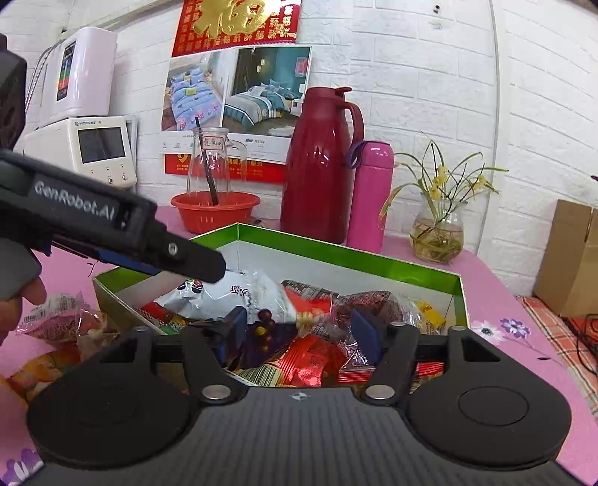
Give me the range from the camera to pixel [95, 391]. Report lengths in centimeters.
5 centimeters
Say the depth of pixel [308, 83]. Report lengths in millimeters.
544 millimeters
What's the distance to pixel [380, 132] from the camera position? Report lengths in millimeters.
546 millimeters
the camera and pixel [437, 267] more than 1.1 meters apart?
no
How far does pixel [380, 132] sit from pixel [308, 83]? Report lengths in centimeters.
19 centimeters
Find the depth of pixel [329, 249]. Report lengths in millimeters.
307 millimeters
